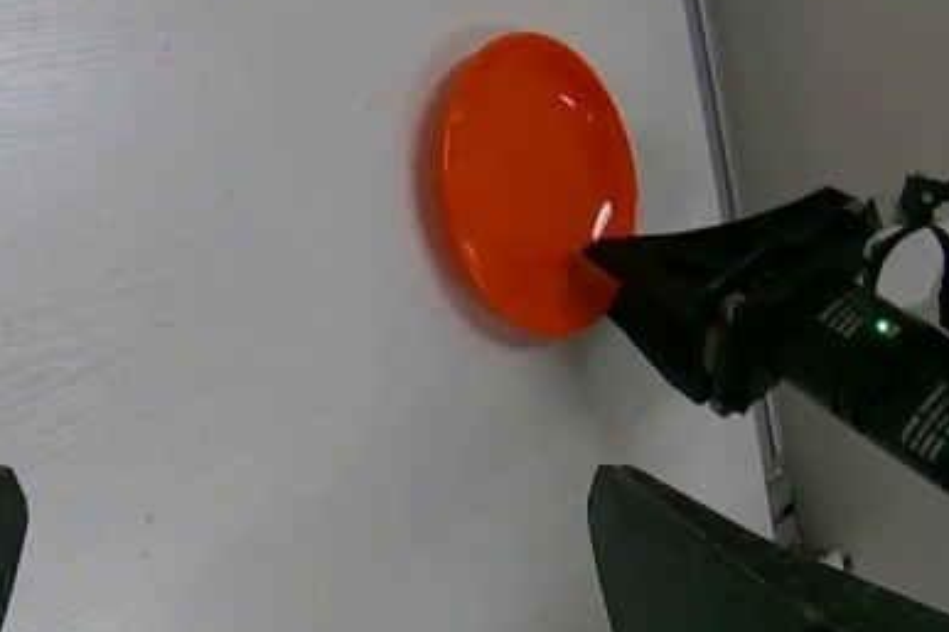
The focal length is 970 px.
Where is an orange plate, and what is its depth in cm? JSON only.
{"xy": [537, 156], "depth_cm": 48.8}
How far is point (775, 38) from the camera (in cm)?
62.8
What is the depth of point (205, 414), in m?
0.369
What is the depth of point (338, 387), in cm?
41.1
